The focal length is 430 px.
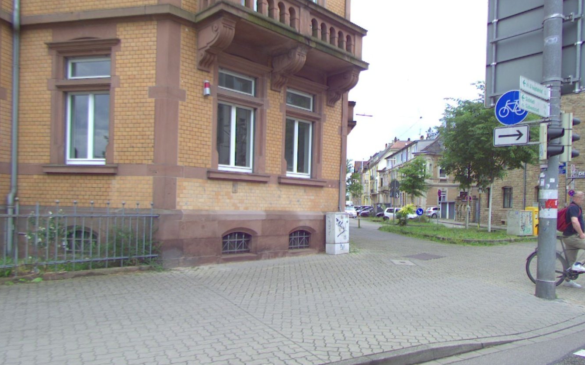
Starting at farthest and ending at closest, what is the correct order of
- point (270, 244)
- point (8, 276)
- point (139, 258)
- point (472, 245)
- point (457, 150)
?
point (457, 150)
point (472, 245)
point (270, 244)
point (139, 258)
point (8, 276)

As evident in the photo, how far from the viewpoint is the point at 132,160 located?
8.42m

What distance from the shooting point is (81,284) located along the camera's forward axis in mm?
6518

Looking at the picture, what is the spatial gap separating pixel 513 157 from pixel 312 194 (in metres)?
13.2

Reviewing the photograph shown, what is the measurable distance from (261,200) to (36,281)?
15.5 ft

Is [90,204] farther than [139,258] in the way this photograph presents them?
Yes

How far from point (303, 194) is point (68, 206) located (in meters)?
5.21

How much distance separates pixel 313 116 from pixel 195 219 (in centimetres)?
432

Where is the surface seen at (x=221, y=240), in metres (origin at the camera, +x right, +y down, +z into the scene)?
(-1.48, 1.19, 9.11)

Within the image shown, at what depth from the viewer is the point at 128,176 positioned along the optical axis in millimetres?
8443

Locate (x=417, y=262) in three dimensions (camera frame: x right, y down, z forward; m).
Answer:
(2.89, 1.79, 9.90)

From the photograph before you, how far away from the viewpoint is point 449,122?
21.0 metres

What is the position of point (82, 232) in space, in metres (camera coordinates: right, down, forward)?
(-4.23, 0.98, 8.78)

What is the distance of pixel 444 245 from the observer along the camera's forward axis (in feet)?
44.6

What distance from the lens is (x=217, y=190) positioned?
29.8 feet

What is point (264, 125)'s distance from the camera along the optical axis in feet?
32.8

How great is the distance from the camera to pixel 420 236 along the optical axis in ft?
57.0

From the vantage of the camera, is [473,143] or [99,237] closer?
[99,237]

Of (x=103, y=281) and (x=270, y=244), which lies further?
(x=270, y=244)

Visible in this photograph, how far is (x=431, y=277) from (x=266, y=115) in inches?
194

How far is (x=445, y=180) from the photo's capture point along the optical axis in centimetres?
6514

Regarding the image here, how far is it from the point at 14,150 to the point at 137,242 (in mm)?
3479

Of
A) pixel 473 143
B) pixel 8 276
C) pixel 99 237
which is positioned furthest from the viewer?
pixel 473 143
